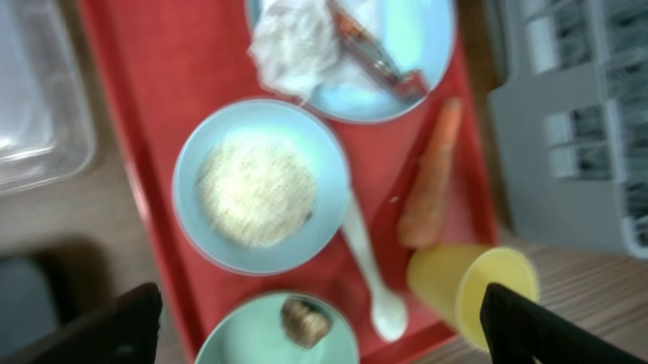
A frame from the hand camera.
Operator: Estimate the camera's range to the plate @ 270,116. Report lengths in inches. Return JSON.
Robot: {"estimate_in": 9.4}
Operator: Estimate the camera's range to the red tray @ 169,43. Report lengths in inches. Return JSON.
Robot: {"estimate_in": 9.7}
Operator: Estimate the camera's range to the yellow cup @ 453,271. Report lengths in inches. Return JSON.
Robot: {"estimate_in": 9.5}
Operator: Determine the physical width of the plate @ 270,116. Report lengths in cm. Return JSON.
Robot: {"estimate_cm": 11.7}
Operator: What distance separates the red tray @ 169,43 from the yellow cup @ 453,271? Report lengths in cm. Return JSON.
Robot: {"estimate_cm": 27.1}
